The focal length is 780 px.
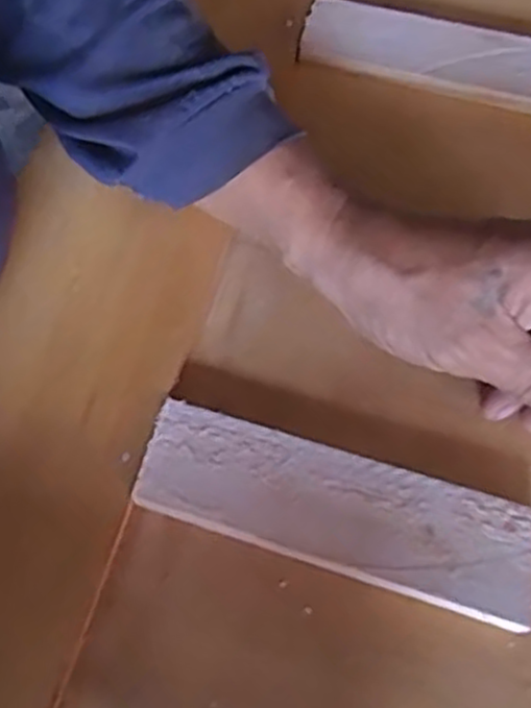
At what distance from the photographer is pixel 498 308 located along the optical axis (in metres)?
0.314

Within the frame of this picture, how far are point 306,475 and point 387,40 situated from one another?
25.6 centimetres

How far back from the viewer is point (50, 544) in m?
0.302

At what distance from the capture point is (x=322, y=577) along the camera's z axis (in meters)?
0.324

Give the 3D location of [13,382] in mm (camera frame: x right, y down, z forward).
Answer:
(-114, 12, 337)

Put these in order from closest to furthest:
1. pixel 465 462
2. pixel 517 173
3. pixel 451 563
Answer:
pixel 451 563 < pixel 465 462 < pixel 517 173

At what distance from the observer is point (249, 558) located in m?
0.325

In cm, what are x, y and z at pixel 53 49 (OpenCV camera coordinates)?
(-9.9, -14.3, 34.1)

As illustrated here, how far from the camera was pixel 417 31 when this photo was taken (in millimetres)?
444

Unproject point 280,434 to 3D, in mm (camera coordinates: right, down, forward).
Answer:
(4, 32, 335)

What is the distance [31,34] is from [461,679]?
323 millimetres

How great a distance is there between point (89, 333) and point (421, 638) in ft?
0.597

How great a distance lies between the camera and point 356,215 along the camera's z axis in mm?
328

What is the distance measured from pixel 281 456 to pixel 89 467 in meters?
0.079

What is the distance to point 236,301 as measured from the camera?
371 mm

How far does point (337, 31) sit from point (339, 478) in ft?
0.846

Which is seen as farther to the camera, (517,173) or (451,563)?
(517,173)

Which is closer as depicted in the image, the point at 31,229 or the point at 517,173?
the point at 31,229

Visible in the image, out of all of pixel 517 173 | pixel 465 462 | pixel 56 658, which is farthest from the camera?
pixel 517 173

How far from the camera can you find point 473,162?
0.434 m

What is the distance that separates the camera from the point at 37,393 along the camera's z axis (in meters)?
0.333

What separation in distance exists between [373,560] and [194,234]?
16.6 centimetres
